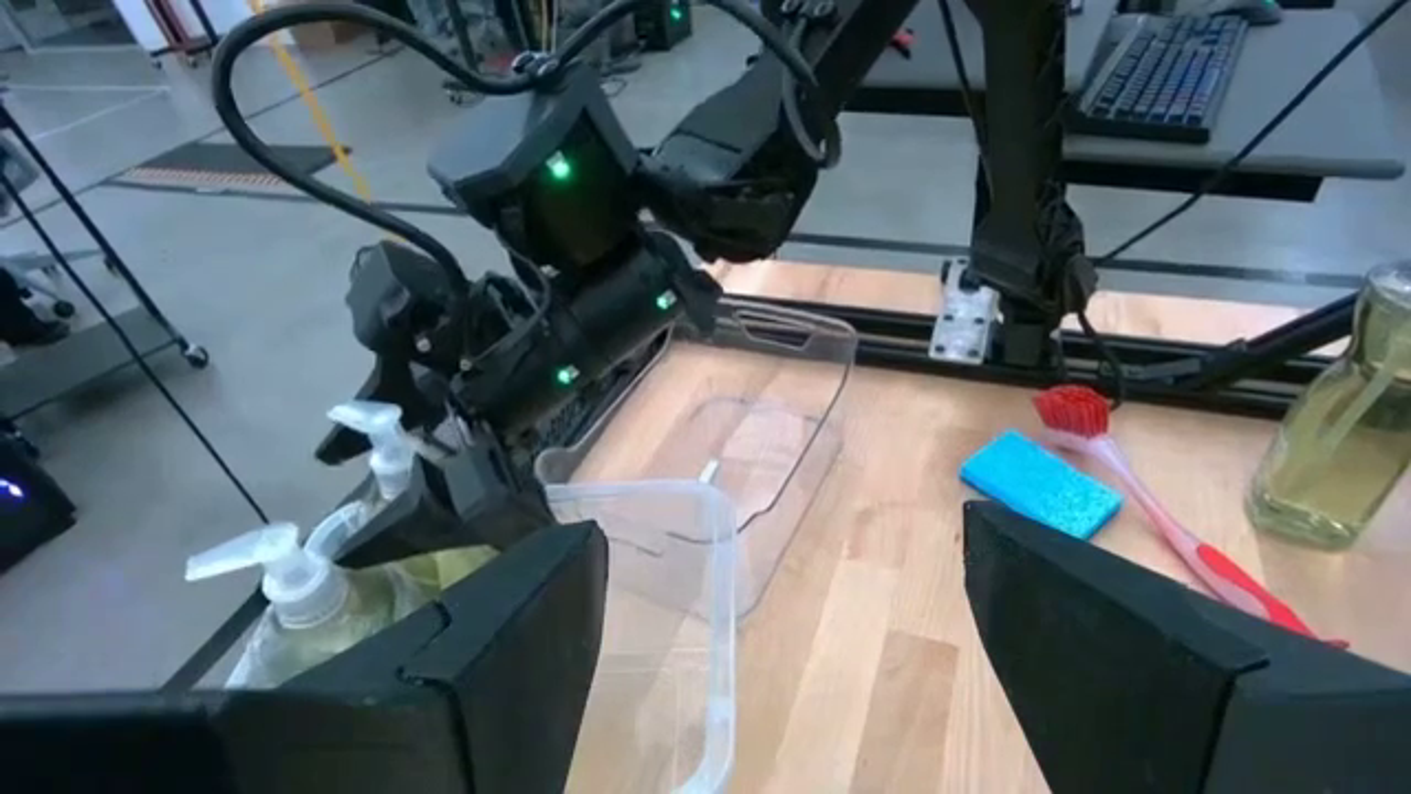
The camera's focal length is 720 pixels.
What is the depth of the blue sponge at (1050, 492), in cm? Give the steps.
Actual size ≈ 10.6 cm
Opposite edges: (979, 450), (1102, 524)
Size in the image = √((1102 − 979)² + (524 − 450)²) = 144 px
Depth = focal length × actual size / size in the image = 720 × 10.6 / 144 = 53.0 cm
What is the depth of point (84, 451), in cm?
223.1
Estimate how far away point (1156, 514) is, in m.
0.533
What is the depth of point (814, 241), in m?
2.667
